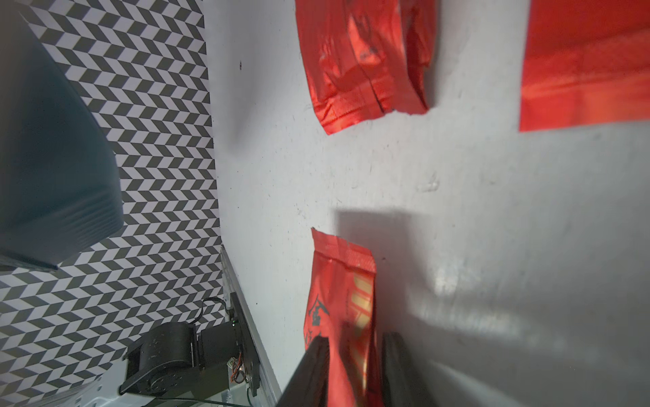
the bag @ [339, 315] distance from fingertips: 1.4 cm
